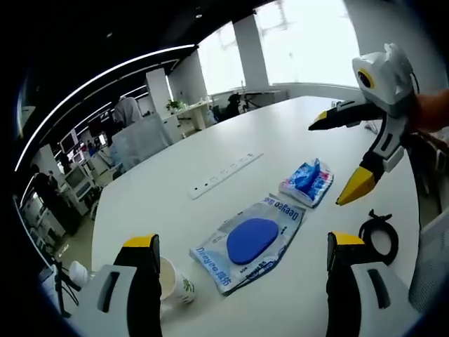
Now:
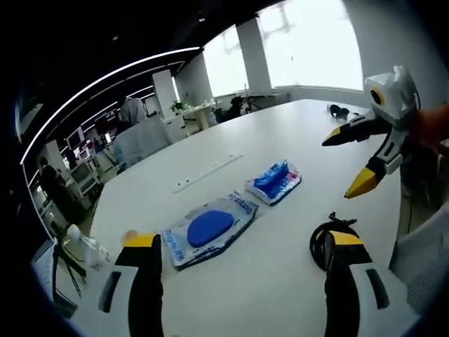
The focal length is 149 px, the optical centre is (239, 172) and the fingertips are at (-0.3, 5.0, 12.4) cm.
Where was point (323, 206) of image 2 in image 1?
[360, 205]
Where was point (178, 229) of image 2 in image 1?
[213, 245]
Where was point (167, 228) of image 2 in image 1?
[199, 246]
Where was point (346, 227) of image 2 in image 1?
[383, 223]
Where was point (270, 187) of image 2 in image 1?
[307, 189]
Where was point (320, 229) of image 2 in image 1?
[362, 228]
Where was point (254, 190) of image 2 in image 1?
[293, 192]
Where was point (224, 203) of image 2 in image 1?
[262, 210]
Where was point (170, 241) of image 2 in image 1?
[207, 262]
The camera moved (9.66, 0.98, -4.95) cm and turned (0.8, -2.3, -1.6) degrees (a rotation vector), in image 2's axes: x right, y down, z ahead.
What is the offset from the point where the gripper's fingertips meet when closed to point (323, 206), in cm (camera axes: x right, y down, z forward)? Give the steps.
Same point in image 1: (360, 205)
Lens distortion: too large to triangulate
Estimated depth ~ 29.2 cm
Right of the camera ~ 19.2 cm
Down from the camera ~ 7.7 cm
From the fingertips = (right, down, depth) - fingertips = (19.2, 7.7, 29.2) - (-0.3, 5.0, 12.4) = (19.5, 2.7, 16.8) cm
Between the fingers? no
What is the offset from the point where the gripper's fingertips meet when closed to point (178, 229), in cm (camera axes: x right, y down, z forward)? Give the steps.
Same point in image 1: (213, 245)
Lens distortion: too large to triangulate
Estimated depth ~ 30.5 cm
Right of the camera ~ -14.0 cm
Down from the camera ~ 13.0 cm
From the fingertips = (right, down, depth) - fingertips = (-14.0, 13.0, 30.5) - (-0.3, 5.0, 12.4) = (-13.7, 8.0, 18.1) cm
Between the fingers? no
